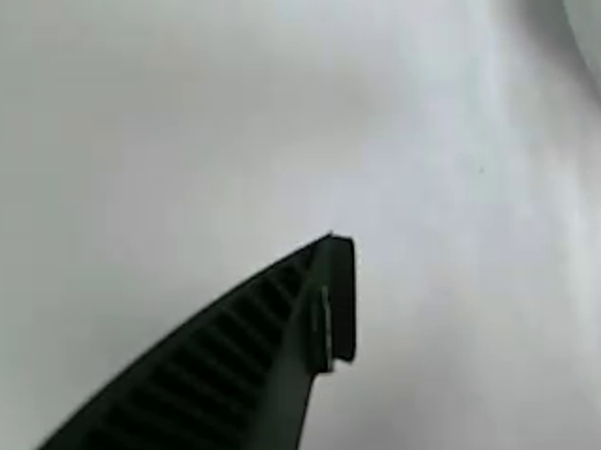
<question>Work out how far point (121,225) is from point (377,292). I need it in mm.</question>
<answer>Around 63 mm.</answer>
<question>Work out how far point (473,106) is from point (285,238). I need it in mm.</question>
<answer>Around 54 mm.</answer>
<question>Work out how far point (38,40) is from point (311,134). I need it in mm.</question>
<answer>Around 65 mm.</answer>
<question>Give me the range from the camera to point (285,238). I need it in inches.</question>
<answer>Around 7.9 in.</answer>
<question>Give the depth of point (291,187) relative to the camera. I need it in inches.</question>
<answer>Around 7.7 in.</answer>
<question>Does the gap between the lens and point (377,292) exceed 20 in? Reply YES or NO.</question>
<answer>NO.</answer>
